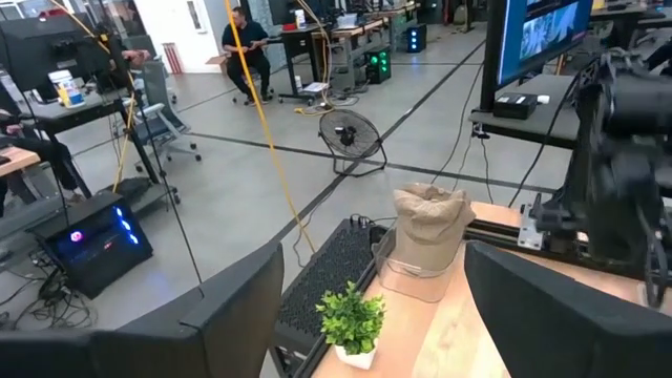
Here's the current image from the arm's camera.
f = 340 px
For my lab report, what is the width of the tan hat (mm)? A rough figure will do. 143
Please tell me how long the tan hat is. Use mm. A rough figure will do. 205
Which one is more in the foreground, the potted plant or the tan hat? potted plant
